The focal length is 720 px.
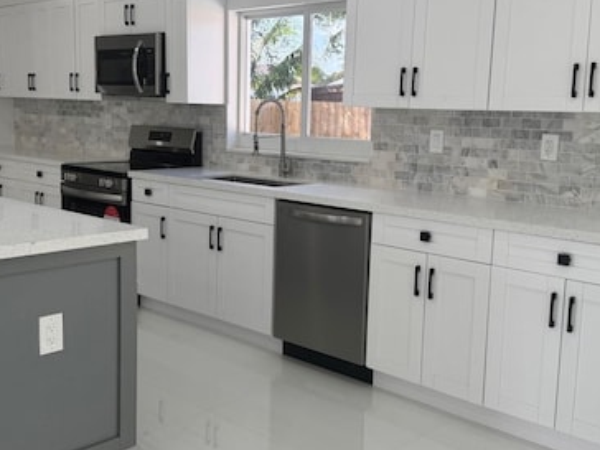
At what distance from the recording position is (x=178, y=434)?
117 inches

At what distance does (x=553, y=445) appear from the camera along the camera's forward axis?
2967 mm

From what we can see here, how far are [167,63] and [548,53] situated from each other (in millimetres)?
2528

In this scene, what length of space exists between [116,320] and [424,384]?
57.8 inches

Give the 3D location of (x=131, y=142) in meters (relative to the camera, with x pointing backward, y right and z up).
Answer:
(-5.19, -1.24, 0.60)

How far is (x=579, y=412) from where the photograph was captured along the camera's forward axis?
279 centimetres

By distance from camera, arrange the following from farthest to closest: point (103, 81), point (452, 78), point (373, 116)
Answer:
point (103, 81)
point (373, 116)
point (452, 78)

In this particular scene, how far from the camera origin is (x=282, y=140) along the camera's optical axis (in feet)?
14.3

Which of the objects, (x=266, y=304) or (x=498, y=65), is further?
(x=266, y=304)

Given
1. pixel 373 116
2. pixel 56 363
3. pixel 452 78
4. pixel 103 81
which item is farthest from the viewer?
pixel 103 81

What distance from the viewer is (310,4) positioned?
13.9 feet

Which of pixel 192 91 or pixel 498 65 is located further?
pixel 192 91

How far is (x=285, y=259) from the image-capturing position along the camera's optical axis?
3.69 meters

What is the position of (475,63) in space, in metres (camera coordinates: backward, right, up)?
(-3.18, 0.78, 0.72)

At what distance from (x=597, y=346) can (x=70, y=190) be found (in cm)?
353

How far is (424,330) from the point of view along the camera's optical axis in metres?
3.20

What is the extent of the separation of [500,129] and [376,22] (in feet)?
2.61

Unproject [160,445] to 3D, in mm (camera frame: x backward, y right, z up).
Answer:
(-2859, -555, -877)

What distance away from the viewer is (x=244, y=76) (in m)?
4.75

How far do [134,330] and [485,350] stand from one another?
144cm

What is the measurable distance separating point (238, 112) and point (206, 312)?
4.60ft

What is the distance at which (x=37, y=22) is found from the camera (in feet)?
18.3

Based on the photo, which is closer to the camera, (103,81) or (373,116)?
(373,116)
